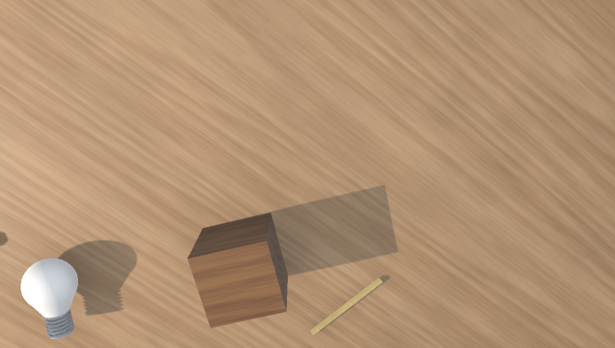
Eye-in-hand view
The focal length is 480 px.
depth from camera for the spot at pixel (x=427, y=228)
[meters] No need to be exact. 0.33 meters.
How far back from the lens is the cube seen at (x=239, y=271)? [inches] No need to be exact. 11 inches.
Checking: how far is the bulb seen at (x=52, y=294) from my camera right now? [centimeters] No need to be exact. 30 centimeters.
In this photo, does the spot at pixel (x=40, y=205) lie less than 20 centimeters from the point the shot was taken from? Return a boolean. False
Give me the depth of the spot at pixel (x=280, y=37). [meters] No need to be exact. 0.30 meters.
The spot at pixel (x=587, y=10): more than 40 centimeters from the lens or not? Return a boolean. False
